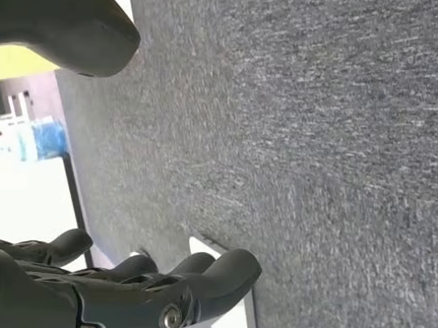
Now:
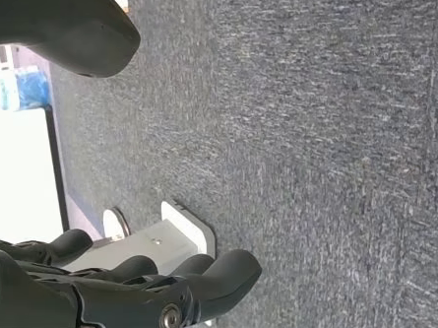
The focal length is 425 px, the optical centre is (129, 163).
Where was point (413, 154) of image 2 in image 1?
out of view
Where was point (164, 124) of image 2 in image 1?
[185, 158]
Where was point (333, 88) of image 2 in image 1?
[358, 99]
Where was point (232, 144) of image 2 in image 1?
[258, 170]
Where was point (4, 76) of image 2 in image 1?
[20, 129]
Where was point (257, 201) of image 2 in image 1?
[290, 226]
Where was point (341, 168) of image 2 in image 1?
[377, 182]
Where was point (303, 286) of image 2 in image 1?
[352, 312]
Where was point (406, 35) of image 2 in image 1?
[430, 36]
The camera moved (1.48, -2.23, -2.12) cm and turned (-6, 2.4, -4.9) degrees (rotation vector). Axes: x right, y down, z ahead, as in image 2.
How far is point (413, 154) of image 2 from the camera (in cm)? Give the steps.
Same point in image 1: out of view, so can't triangulate
Depth by eye ~ 71.6 cm
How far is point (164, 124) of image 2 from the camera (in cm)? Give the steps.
Same point in image 1: (185, 158)
Lens distortion: small
Corrected for the turn = (185, 158) rotated by (6, -2.4, 4.9) degrees = (169, 118)
Shift in y = 118 - 124 = -6 px, too small to triangulate
Depth by eye ~ 158.6 cm
